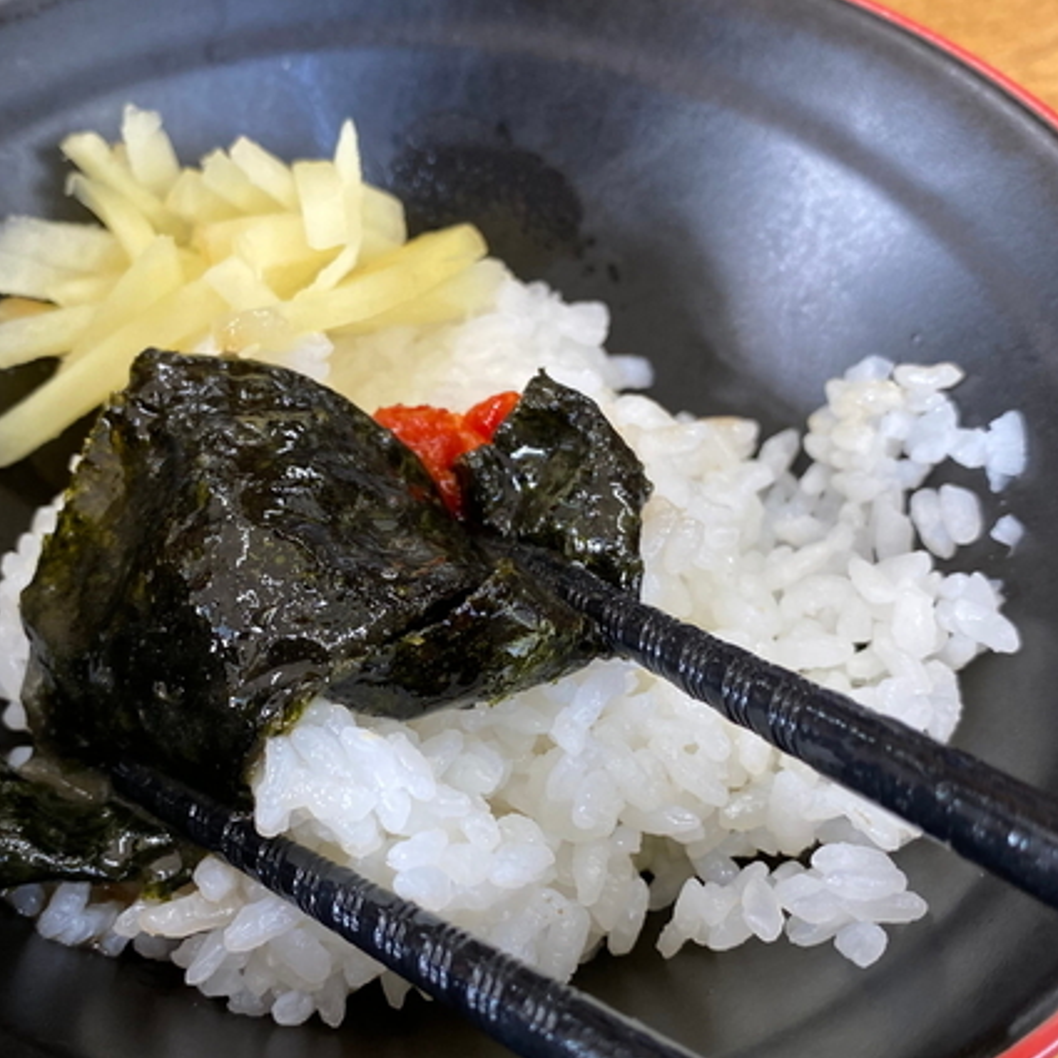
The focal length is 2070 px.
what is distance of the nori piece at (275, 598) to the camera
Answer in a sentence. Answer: The distance between the lens and the nori piece at (275, 598) is 17.6 centimeters.
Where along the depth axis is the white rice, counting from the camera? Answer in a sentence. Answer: The scene depth at the white rice is 19.4 centimeters.
